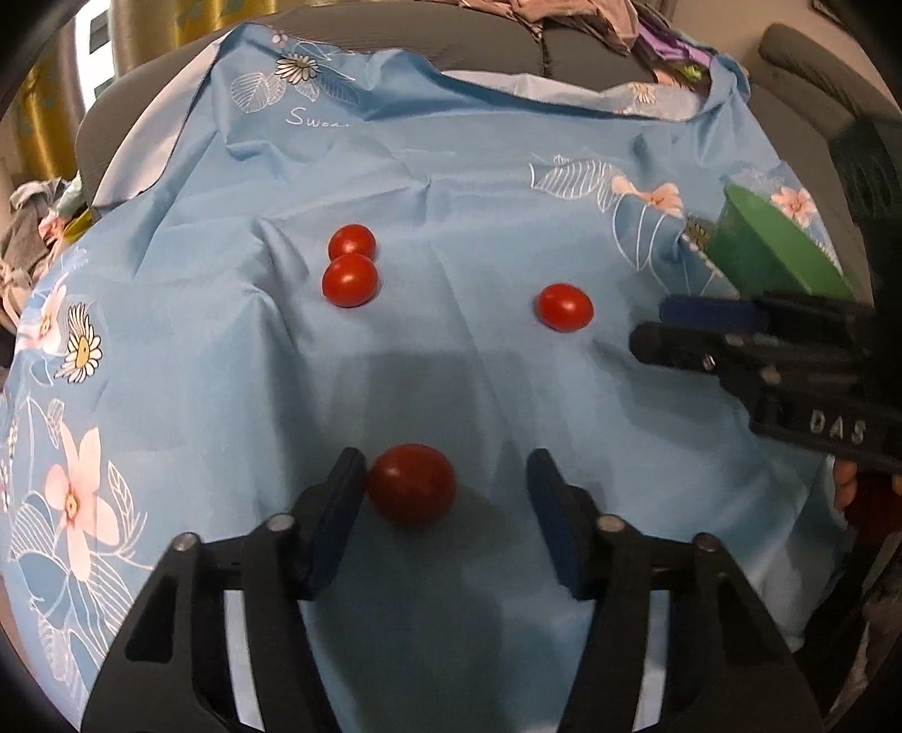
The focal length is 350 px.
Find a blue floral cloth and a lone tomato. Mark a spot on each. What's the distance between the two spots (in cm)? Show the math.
Blue floral cloth: pixel (451, 186), depth ≈ 21.1 cm
Lone tomato: pixel (564, 307), depth ≈ 16.7 cm
Offset across the image ≈ 10.8 cm
Depth offset = 21.1 − 16.7 = 4.4 cm
Distance = √(offset across the image² + depth offset²) = √(10.8² + 4.4²) = 11.7 cm
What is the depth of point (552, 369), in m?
0.167
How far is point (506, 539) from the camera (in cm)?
12.1
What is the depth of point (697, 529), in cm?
11.9
